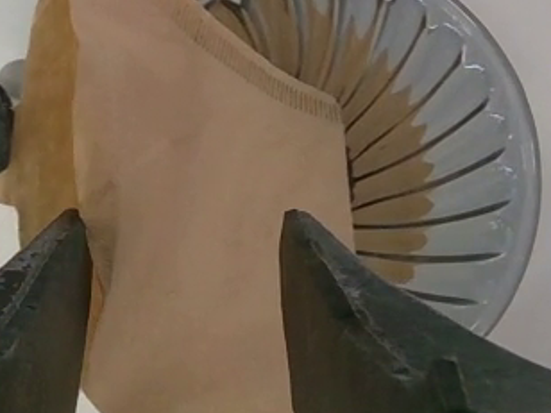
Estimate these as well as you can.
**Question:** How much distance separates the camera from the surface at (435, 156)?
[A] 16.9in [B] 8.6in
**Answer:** B

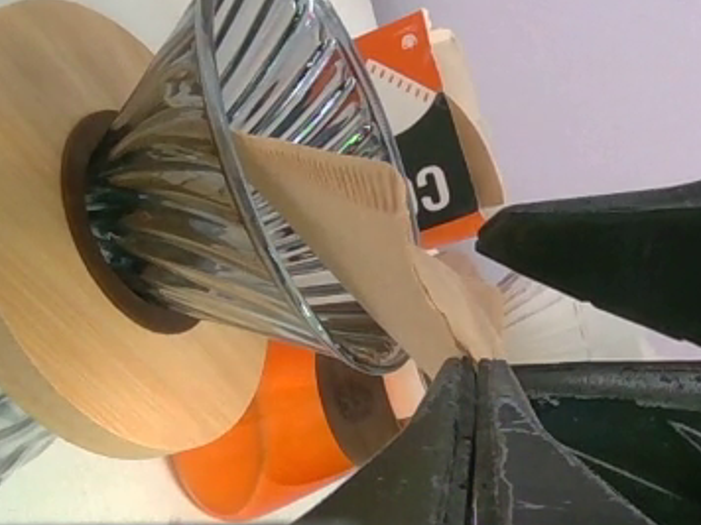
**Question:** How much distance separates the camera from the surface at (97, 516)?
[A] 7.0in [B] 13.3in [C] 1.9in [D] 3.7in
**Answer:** B

